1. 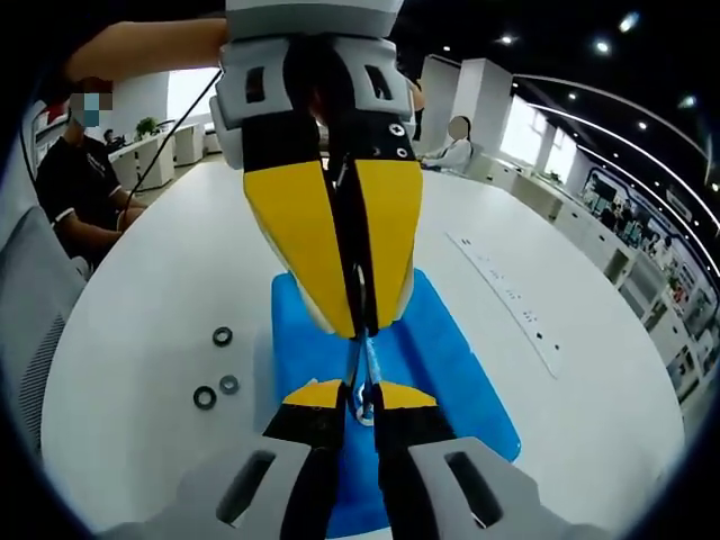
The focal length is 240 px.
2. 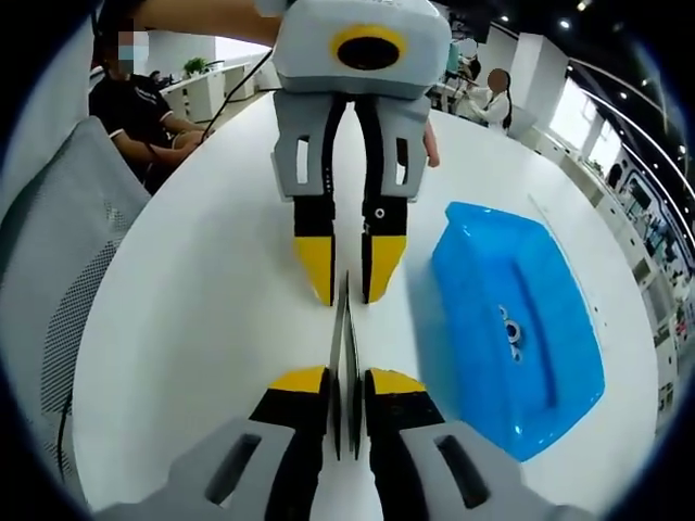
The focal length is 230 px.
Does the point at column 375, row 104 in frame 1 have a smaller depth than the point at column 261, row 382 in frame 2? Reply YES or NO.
YES
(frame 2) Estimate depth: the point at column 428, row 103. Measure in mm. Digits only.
99
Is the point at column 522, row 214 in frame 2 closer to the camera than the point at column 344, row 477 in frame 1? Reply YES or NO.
NO
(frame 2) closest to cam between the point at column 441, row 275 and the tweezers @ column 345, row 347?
tweezers @ column 345, row 347
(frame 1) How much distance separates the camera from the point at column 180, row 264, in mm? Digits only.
224
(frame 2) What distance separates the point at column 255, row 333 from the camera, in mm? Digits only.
129
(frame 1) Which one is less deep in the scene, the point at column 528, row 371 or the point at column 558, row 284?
point at column 528, row 371
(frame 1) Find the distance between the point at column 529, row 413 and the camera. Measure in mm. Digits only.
150
